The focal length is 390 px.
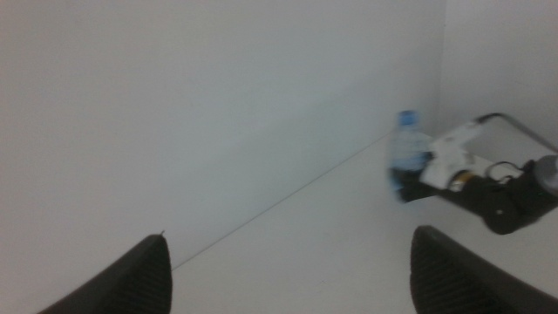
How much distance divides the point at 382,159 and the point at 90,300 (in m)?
0.82

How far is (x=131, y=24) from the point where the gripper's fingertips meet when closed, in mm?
462

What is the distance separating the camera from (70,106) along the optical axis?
0.49m

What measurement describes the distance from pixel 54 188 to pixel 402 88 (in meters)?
0.71

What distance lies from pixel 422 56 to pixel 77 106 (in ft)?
2.32

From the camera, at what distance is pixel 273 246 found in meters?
0.72

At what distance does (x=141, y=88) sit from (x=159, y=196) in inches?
7.30

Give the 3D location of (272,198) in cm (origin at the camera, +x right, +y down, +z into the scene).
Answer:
(-2.2, 8.0, 79.8)

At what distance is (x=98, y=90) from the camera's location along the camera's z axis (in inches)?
19.84

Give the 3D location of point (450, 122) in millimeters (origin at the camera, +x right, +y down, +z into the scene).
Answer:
(440, -96, 1044)

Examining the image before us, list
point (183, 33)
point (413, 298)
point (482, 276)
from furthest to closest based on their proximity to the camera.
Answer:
point (183, 33) > point (413, 298) > point (482, 276)

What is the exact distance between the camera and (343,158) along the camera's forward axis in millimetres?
875

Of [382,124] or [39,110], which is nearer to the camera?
[39,110]

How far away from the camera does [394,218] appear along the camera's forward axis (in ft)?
2.38

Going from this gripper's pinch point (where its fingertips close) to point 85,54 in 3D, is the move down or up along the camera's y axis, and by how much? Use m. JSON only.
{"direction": "up", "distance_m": 0.154}

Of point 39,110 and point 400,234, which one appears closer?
point 39,110

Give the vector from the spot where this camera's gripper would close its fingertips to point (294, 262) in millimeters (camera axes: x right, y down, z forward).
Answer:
(15, 152, 567)

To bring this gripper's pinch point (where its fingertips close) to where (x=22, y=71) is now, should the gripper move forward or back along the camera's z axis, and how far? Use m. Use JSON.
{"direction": "forward", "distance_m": 0.323}

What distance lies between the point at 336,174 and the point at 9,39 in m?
0.61

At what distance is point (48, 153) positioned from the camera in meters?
0.50

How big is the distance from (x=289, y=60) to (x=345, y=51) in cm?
12.9

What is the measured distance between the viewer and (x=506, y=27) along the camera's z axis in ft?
2.66

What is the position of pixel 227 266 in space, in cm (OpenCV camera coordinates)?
(-10.1, 19.3, 70.8)

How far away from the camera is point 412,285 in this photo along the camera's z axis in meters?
0.12

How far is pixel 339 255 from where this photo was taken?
2.229 feet

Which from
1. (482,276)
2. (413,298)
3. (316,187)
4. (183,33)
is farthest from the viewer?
(316,187)

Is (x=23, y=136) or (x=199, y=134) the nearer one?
(x=23, y=136)
